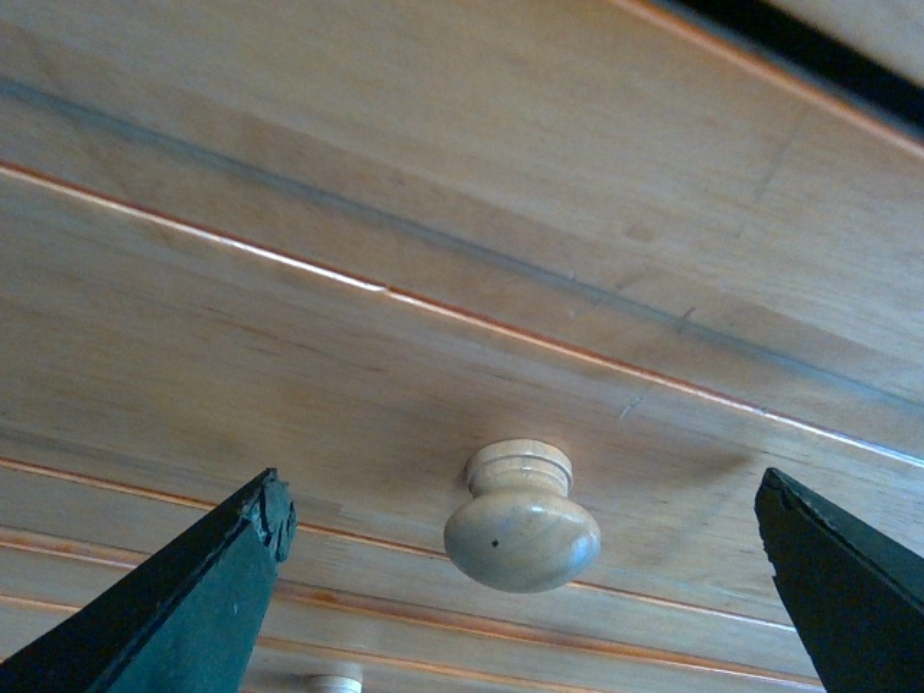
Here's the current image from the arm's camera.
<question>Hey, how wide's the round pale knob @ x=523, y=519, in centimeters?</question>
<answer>2.2</answer>
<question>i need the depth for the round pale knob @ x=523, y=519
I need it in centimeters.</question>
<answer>8.6</answer>
